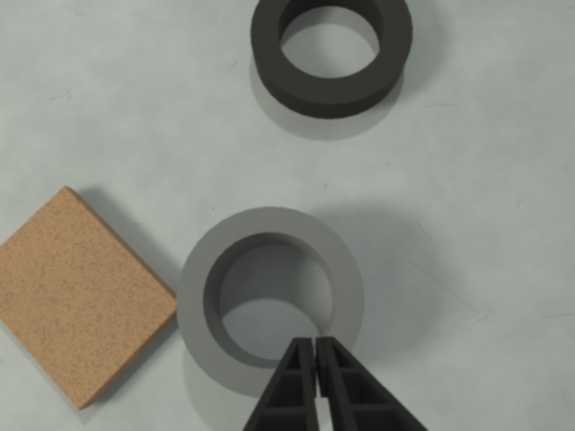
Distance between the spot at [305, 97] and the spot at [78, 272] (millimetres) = 192
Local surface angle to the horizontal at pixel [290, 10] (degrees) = 90
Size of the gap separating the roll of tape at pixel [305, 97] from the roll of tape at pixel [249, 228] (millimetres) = 81
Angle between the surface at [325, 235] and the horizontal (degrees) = 0
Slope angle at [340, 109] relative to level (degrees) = 90
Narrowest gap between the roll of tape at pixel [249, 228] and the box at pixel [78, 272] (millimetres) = 6
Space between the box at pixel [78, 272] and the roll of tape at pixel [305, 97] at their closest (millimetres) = 150
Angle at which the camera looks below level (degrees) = 77
